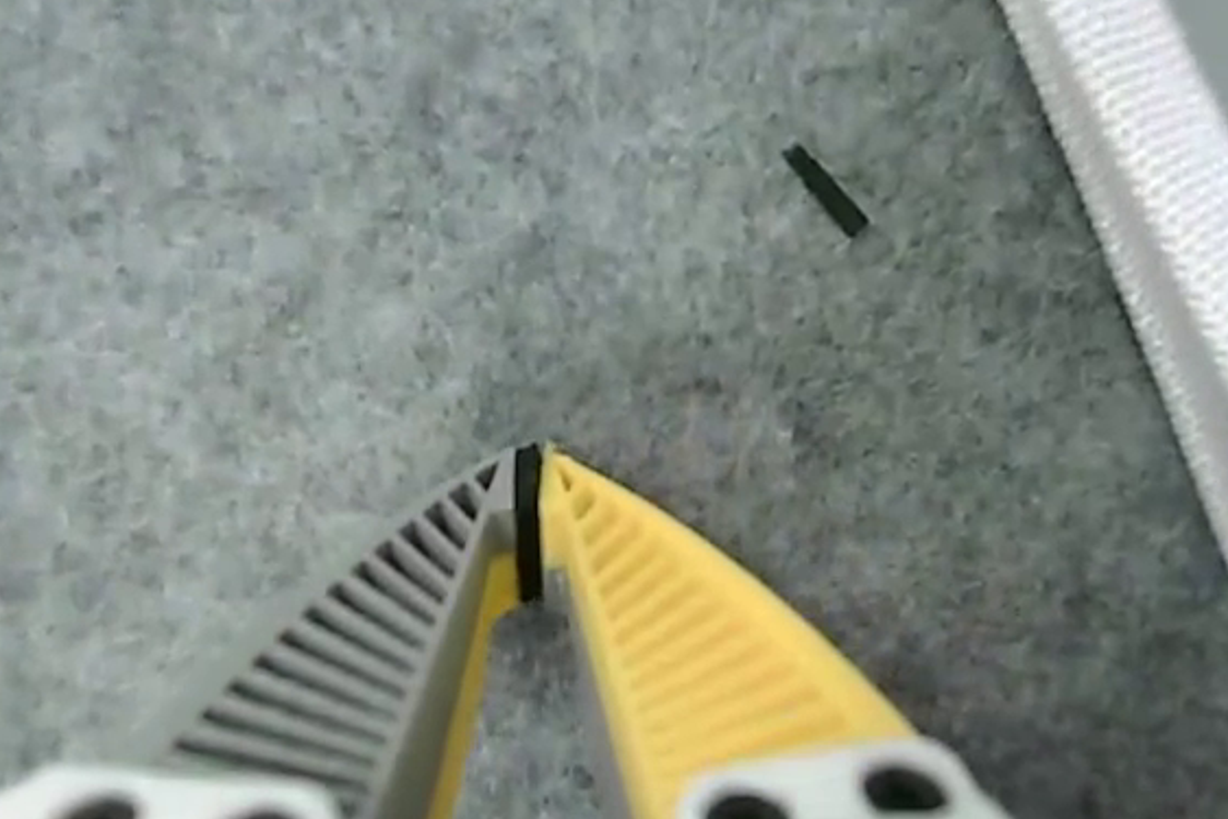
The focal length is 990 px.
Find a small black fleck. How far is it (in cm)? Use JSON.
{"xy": [824, 188], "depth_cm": 11.6}
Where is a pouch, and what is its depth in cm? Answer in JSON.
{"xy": [1130, 158], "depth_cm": 9.6}
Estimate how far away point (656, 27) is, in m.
0.116
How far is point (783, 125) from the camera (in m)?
0.117
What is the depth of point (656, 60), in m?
0.116
